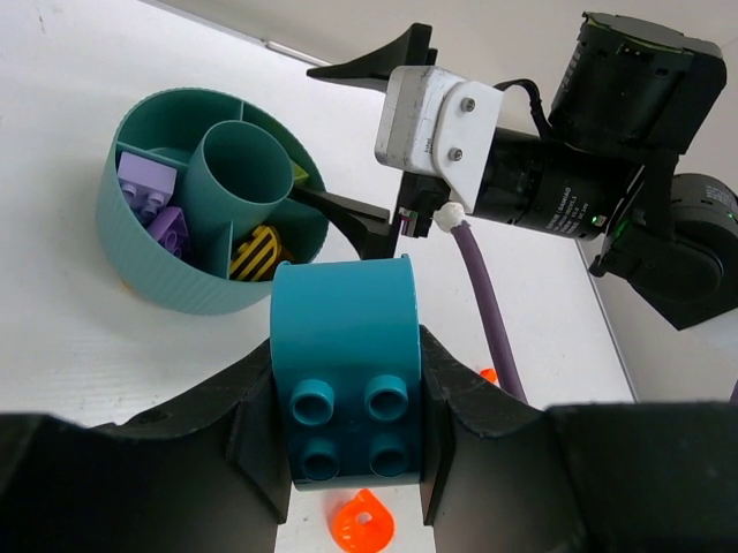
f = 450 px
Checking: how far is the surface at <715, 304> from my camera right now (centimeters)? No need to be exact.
25 cm
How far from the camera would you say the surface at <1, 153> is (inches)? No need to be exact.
12 in
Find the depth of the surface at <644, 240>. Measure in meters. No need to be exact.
0.24 m
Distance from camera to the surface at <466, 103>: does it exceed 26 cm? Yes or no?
no
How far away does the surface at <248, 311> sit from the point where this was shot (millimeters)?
378 mm
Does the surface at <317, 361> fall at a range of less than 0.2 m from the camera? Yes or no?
yes
